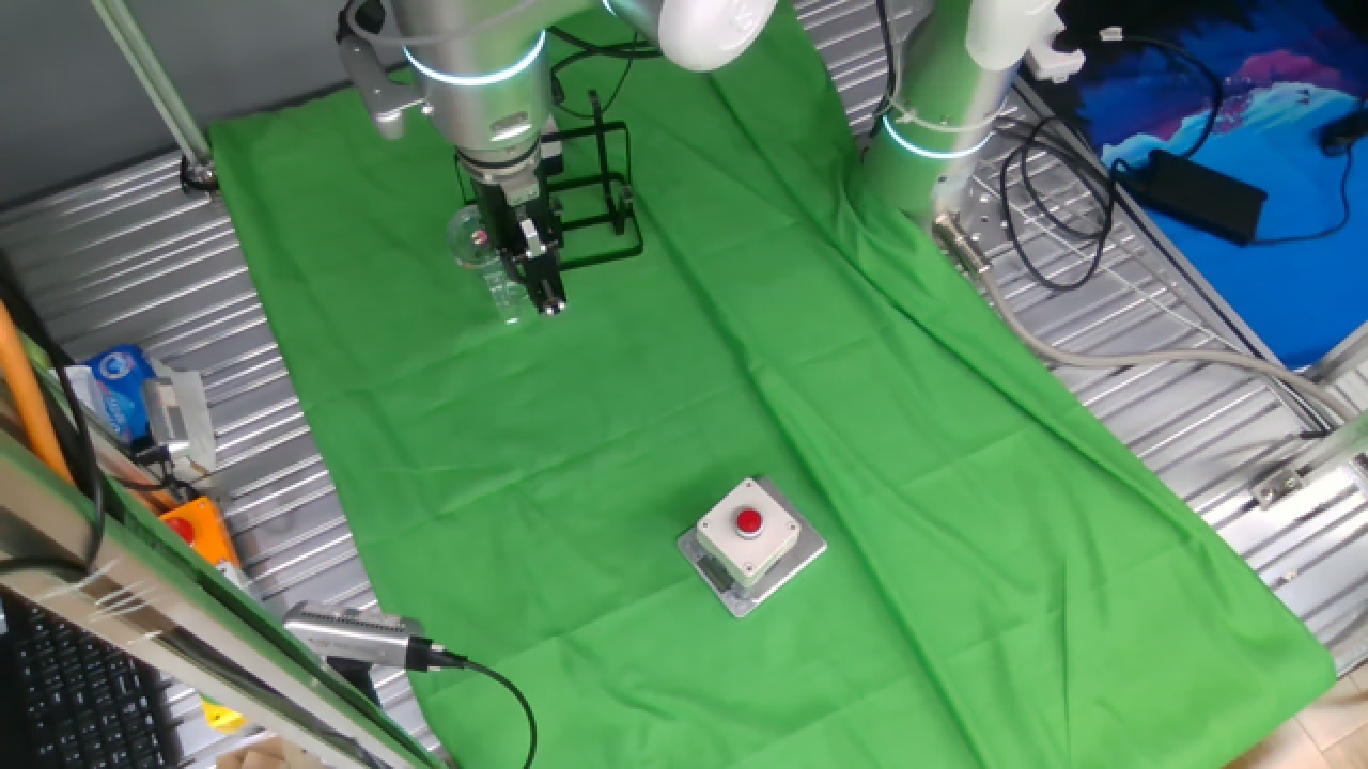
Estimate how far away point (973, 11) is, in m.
0.893
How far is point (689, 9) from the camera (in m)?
0.606
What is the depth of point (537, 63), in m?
0.714
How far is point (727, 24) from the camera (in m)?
0.628
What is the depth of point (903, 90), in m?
1.035
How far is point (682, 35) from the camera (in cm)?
61.9
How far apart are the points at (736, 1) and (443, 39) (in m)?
0.192
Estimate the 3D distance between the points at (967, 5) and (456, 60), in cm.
48.9
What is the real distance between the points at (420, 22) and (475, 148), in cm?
11.7
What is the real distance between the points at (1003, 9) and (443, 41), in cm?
51.6
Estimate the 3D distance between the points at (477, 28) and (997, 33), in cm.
51.3
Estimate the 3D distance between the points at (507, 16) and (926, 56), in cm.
50.2
